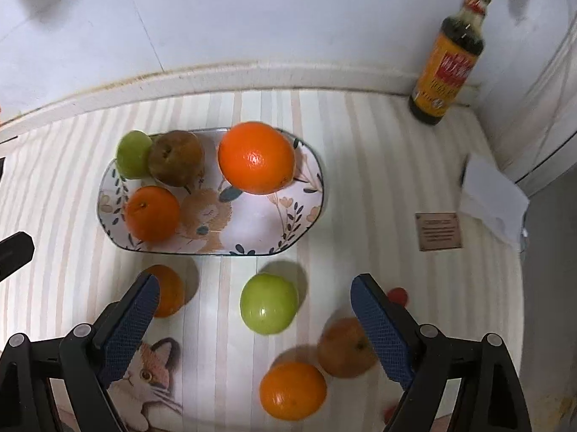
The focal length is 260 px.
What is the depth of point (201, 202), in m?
0.30
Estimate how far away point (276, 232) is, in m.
0.28
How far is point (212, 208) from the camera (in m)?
0.30
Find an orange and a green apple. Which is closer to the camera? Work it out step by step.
Orange: at (257, 162), depth ≈ 24.0 cm
Green apple: at (268, 301), depth ≈ 21.6 cm
Depths: 21.6 < 24.0
Closer: green apple
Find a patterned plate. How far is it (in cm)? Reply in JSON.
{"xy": [221, 221], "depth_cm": 28.9}
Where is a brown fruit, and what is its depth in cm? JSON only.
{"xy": [346, 355], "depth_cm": 18.6}
